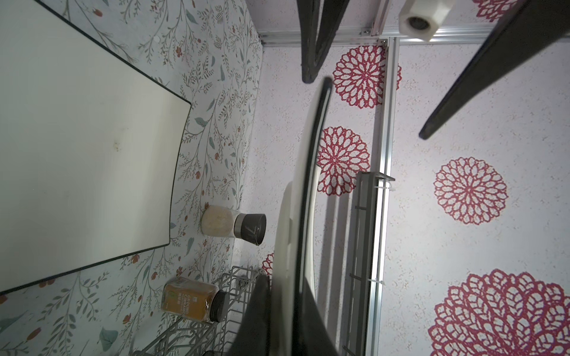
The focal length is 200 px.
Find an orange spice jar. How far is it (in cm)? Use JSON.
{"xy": [193, 299], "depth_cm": 32.6}
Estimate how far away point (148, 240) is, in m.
0.280
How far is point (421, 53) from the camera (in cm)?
61.7
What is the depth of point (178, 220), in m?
0.362
